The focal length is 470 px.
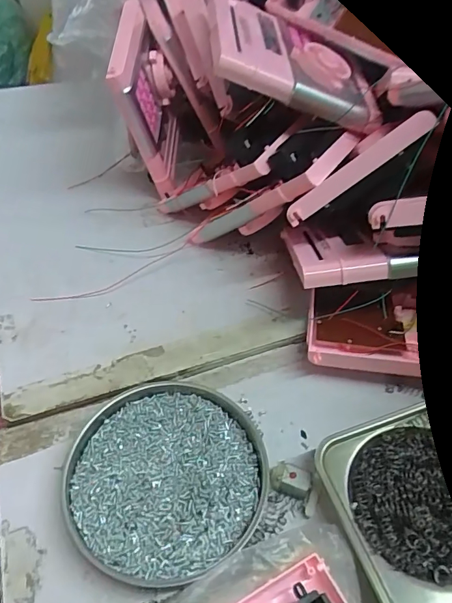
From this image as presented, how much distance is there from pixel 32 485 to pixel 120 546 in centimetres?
8.2

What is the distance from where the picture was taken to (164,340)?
41.1 cm

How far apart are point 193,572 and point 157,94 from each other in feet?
1.478

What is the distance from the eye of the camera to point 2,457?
344 millimetres

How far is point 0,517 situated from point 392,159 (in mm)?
381

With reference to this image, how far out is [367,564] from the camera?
0.918 feet

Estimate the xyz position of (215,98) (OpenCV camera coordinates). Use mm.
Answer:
(-12, -227, 522)

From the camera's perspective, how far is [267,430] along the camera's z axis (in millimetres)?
369

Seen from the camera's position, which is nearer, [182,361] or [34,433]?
[34,433]

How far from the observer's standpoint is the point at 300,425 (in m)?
0.371

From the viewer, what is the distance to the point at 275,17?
0.462 metres

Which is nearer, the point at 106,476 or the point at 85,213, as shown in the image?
the point at 106,476

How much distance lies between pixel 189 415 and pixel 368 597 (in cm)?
16.4

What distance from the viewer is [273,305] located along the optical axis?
44.3 cm

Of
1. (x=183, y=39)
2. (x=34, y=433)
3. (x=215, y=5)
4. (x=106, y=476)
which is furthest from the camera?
(x=183, y=39)

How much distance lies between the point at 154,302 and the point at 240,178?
141mm

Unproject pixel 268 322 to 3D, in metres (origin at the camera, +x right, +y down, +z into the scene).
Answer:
(0.039, 0.019, 0.429)

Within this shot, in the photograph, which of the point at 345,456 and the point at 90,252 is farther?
the point at 90,252

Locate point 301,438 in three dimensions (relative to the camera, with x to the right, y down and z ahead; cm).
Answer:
(5.9, 10.7, 36.5)

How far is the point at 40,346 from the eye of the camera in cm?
40.5

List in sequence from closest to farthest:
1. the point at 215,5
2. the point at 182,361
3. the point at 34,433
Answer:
the point at 34,433 < the point at 182,361 < the point at 215,5

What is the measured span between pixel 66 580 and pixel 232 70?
0.380 meters

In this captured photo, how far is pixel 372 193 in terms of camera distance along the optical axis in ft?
1.250
